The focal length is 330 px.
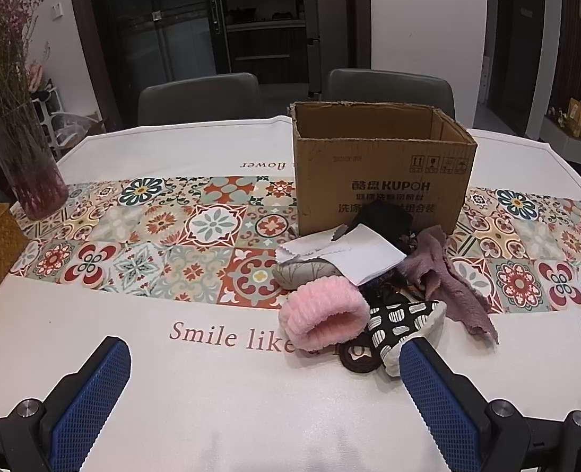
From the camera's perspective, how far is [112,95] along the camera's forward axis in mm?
1677

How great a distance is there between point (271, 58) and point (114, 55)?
204.8 centimetres

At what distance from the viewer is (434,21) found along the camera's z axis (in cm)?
120.6

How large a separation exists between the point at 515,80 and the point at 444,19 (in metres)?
2.21

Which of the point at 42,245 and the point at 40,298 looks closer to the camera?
the point at 40,298

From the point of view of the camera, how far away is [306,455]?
250mm

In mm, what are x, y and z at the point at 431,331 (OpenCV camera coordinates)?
(141, 93, 292)

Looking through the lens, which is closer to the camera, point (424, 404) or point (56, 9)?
point (424, 404)

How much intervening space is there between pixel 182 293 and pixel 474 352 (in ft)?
1.20

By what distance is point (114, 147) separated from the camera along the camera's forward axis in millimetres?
783

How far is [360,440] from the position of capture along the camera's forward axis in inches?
10.16

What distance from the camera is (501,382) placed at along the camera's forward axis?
0.28m

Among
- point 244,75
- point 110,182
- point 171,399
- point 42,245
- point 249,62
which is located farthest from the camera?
point 249,62

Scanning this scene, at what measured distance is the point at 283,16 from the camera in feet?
10.13

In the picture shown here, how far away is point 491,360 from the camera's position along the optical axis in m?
0.30

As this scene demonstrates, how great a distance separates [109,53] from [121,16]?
0.818 ft

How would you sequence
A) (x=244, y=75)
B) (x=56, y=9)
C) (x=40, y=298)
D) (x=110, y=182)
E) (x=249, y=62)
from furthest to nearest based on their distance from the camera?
1. (x=249, y=62)
2. (x=56, y=9)
3. (x=244, y=75)
4. (x=110, y=182)
5. (x=40, y=298)

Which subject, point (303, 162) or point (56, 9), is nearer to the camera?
point (303, 162)

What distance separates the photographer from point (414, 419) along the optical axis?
26.8 cm

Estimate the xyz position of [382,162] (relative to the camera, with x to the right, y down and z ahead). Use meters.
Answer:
(0.110, -0.088, 0.372)

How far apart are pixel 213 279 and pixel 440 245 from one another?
12.08 inches

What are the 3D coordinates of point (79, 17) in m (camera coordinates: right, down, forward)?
(-1.163, -1.275, 1.259)

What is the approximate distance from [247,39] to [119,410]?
3.64 meters
